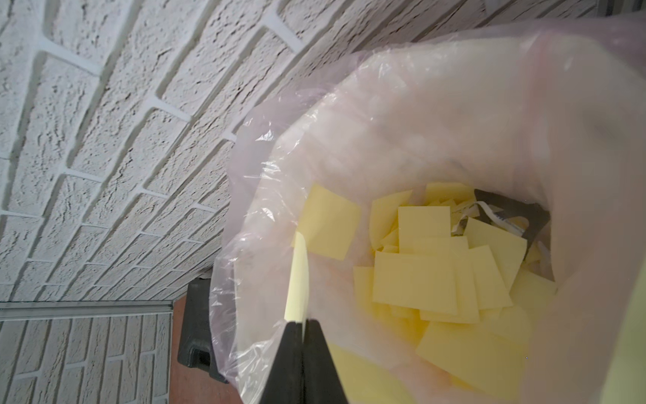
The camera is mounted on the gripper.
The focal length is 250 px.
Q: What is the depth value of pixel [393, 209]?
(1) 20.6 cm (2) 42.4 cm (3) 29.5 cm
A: (3)
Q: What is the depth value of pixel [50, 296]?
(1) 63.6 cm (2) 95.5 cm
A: (1)
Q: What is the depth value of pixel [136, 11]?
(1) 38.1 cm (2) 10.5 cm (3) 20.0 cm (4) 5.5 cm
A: (3)
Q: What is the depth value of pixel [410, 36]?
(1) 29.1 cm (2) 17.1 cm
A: (1)
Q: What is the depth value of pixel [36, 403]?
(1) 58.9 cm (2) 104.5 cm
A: (1)
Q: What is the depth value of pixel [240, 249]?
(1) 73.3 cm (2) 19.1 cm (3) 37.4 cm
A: (2)
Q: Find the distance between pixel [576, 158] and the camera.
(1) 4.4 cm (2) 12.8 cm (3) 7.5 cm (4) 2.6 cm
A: (2)
